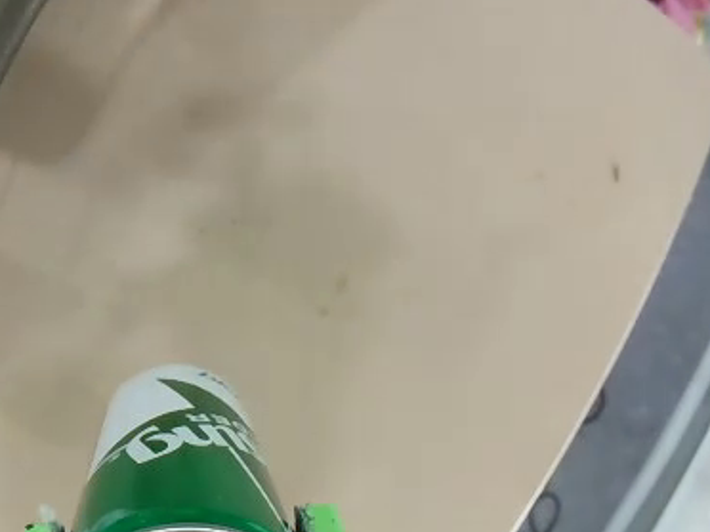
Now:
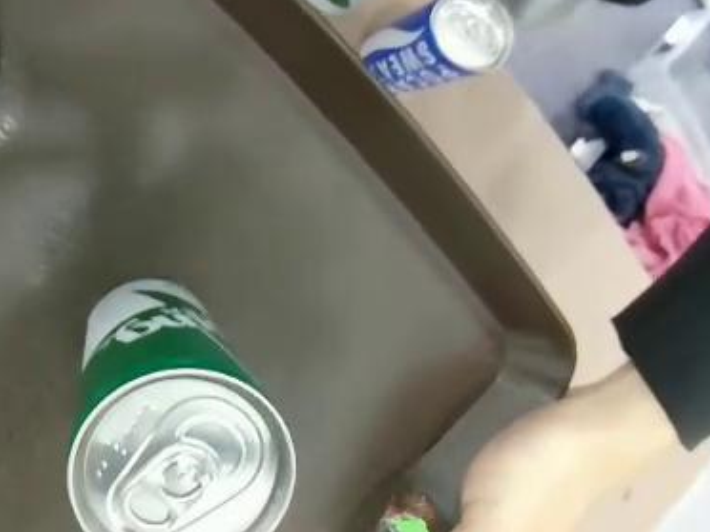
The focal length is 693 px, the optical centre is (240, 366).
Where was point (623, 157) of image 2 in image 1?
out of view
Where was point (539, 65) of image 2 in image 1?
out of view
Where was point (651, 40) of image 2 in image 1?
out of view
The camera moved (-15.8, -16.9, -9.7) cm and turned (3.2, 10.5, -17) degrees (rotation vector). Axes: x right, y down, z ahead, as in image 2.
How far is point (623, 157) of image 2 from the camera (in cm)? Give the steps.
Match in image 1: out of view, so can't triangulate
Estimated depth ≈ 125.3 cm
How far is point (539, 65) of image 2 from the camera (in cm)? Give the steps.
Match in image 1: out of view, so can't triangulate
Estimated depth ≈ 137.3 cm
